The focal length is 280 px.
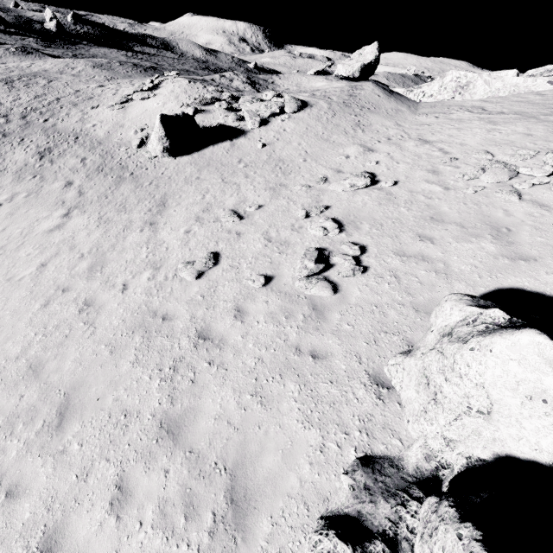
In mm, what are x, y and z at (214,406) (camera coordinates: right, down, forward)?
(-1242, 2614, 5559)

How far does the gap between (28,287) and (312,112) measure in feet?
62.6

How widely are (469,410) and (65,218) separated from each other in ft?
52.9

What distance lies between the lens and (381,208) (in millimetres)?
10227

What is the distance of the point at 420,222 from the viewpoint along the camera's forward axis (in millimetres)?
9148

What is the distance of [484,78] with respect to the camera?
2166 cm

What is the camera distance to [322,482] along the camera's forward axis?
4.36 meters

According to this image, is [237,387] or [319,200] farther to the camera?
[319,200]

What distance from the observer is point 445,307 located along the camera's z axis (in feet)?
16.3

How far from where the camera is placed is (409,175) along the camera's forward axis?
11930 millimetres

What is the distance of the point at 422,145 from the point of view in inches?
572

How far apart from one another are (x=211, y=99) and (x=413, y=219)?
1982 cm

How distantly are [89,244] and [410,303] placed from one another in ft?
38.5

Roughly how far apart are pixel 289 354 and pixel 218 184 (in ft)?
34.2

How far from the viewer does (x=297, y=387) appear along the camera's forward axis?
5582mm

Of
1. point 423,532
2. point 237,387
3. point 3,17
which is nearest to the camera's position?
point 423,532

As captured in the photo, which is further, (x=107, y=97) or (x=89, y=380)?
(x=107, y=97)

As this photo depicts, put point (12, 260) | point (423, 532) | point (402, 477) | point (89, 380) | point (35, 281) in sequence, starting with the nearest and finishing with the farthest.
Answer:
point (423, 532) < point (402, 477) < point (89, 380) < point (35, 281) < point (12, 260)

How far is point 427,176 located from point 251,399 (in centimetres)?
1129

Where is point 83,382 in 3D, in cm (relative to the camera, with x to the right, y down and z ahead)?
(-447, 245, 640)

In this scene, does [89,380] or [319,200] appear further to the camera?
[319,200]

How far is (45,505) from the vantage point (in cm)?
469

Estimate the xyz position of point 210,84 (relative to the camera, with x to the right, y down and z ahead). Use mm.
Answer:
(-5947, -17296, 24875)
